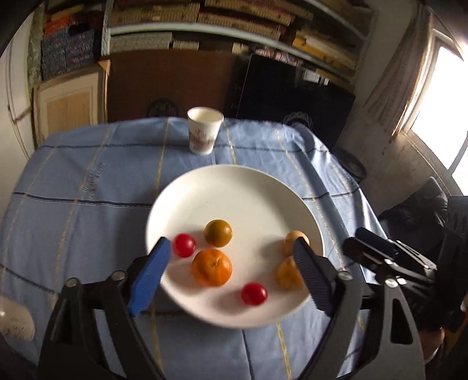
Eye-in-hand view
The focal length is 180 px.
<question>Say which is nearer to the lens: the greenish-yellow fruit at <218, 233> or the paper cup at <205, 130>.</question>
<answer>the greenish-yellow fruit</answer>
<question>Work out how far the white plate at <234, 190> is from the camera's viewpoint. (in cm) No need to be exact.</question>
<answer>about 31 cm</answer>
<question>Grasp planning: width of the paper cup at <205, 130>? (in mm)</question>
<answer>about 62 mm</answer>
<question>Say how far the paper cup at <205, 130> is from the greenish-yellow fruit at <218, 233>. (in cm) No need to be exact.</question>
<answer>about 21 cm</answer>
